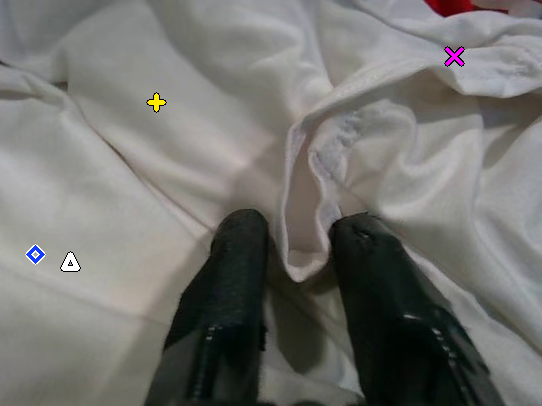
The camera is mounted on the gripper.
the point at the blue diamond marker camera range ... 9 cm
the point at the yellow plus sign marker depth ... 11 cm
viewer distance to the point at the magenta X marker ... 12 cm
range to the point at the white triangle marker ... 10 cm
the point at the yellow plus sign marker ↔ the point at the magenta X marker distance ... 10 cm
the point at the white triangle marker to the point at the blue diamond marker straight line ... 1 cm
